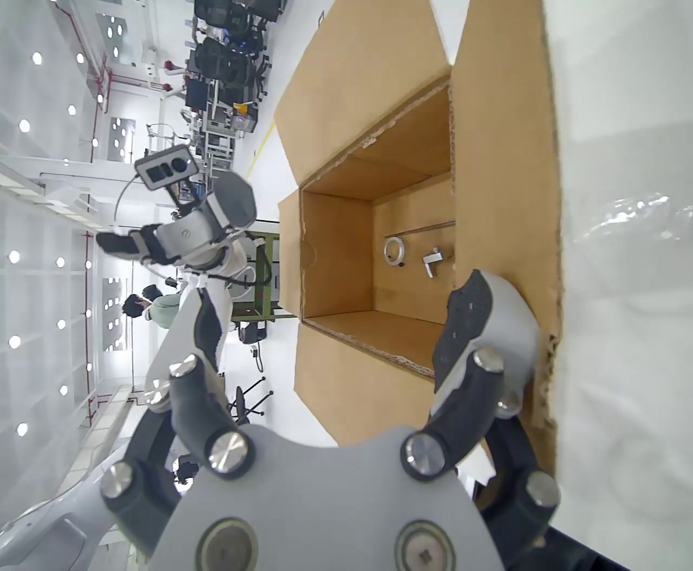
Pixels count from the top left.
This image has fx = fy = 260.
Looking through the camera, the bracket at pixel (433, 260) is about 14.1 in away.
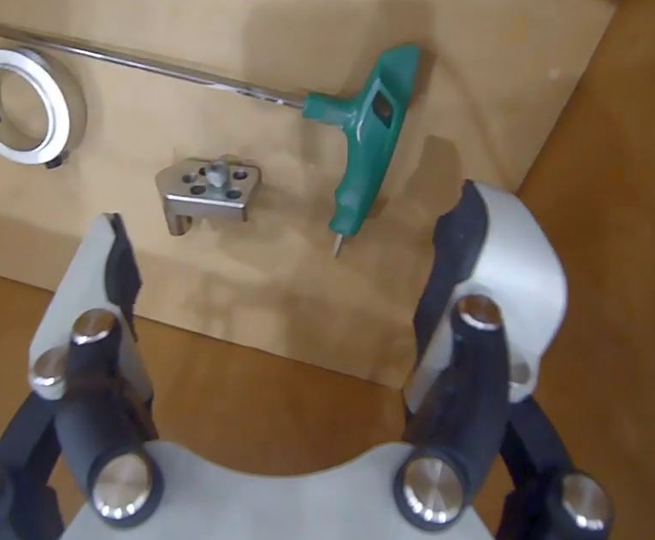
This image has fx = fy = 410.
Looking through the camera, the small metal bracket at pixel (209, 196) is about 6.3 in away.
